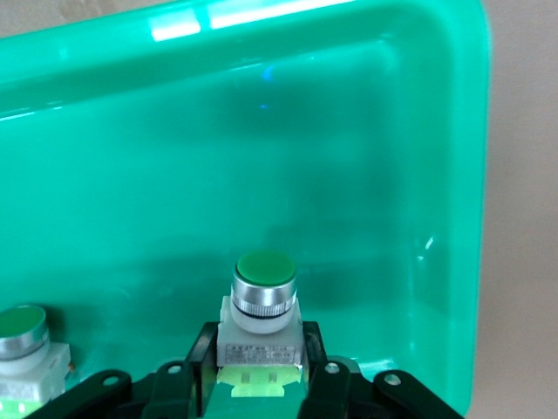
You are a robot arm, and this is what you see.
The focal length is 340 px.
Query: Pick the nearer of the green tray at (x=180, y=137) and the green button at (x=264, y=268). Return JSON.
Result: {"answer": "green button"}
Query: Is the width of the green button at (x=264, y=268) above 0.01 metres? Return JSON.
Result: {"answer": true}
